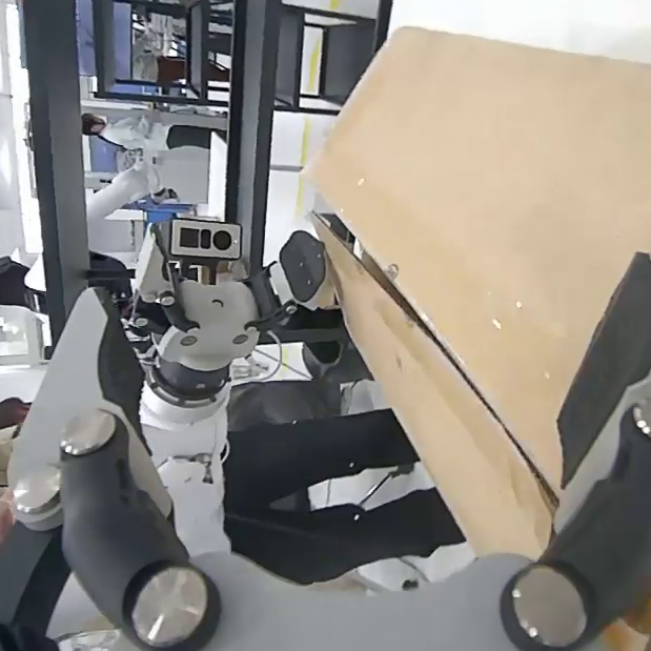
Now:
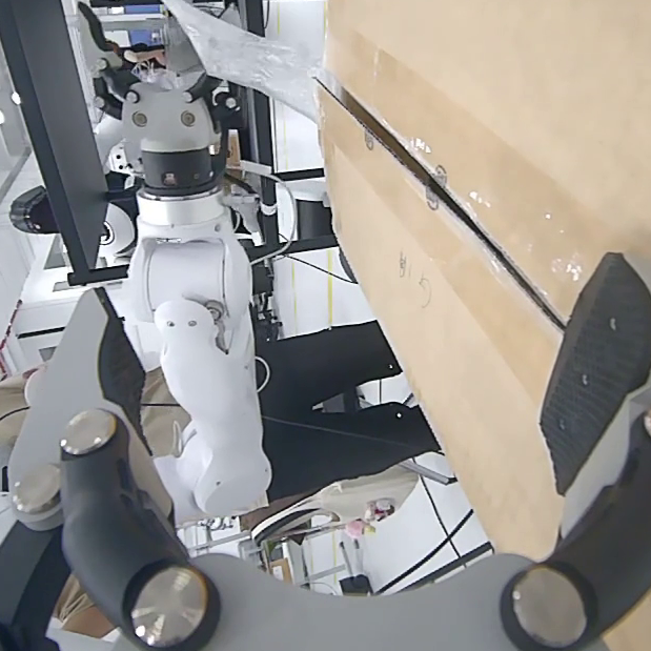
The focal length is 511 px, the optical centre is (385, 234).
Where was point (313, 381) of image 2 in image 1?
[272, 475]
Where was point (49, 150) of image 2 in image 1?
[54, 220]
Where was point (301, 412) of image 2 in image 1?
[256, 509]
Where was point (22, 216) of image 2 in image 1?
out of view
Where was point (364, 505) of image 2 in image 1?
hidden
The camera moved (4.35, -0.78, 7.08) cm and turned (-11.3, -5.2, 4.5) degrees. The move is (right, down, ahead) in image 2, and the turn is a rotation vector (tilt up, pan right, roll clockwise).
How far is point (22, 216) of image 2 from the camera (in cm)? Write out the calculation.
Same point in image 1: out of view, so can't triangulate
Estimated depth ≈ 162.9 cm
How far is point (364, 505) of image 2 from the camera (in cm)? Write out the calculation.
Same point in image 1: hidden, so can't triangulate
Estimated depth ≈ 139.7 cm
